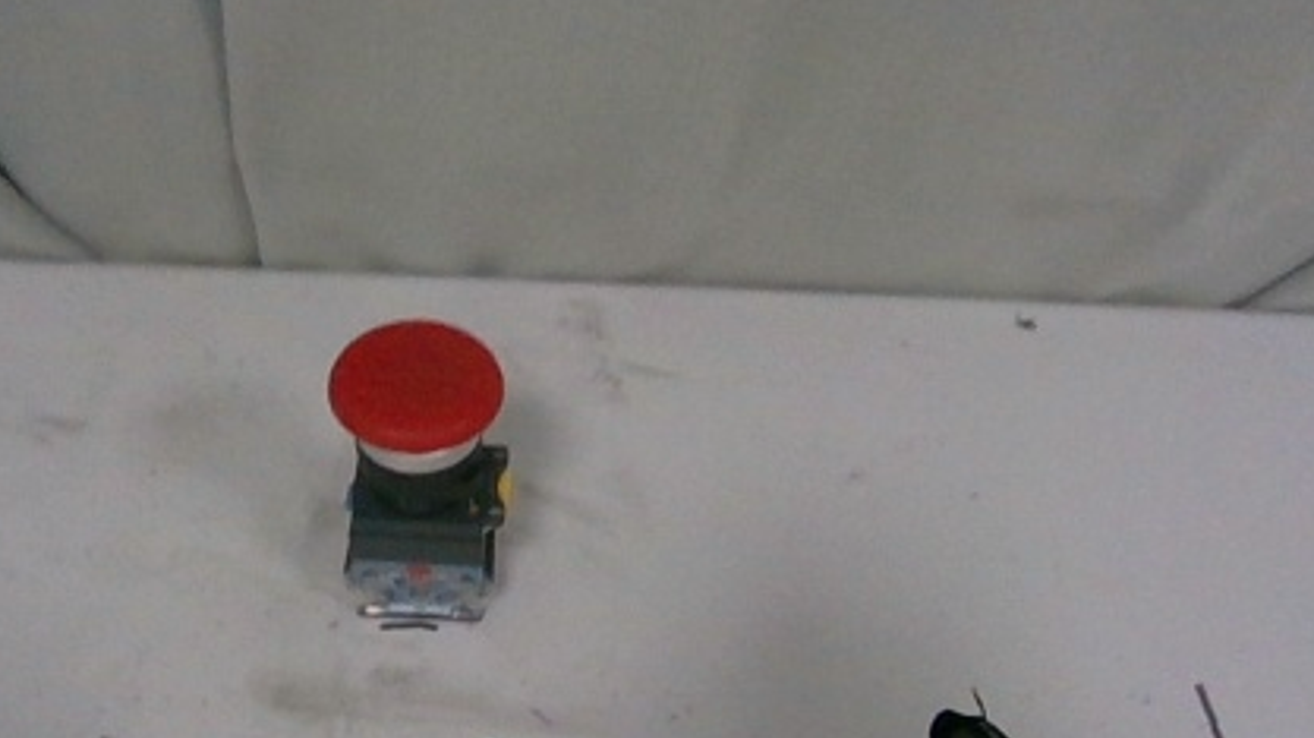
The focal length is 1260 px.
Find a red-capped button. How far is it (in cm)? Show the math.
Pixel: (414, 386)
Edges: (329, 386), (502, 386)
Apparent size = 502 - 329 = 173 px
Real size ≈ 3.7 cm
Distance = focal length * real size / apparent size = 1260 * 3.7 / 173 = 26.9 cm
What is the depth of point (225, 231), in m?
0.38
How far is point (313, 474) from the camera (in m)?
0.35
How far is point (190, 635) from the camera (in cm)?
31.4
